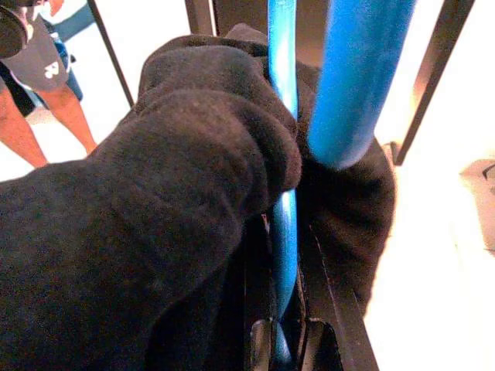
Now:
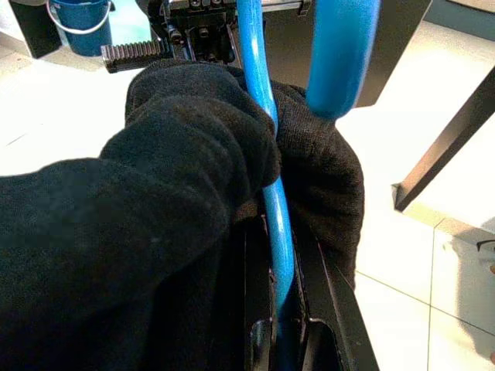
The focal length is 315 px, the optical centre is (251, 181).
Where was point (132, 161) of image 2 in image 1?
on the gripper
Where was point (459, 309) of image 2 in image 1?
[486, 240]
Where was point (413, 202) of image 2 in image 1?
[410, 153]
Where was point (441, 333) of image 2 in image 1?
[476, 267]
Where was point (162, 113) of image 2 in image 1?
on the gripper
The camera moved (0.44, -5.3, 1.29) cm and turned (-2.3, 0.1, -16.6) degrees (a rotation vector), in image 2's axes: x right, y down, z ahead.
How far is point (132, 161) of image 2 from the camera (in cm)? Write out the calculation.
Same point in image 1: it moves with the camera, so can't triangulate
Depth by eye: about 6.1 cm
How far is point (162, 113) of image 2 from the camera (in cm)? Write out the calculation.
Same point in image 1: it moves with the camera, so can't triangulate
Depth by eye: about 6.7 cm
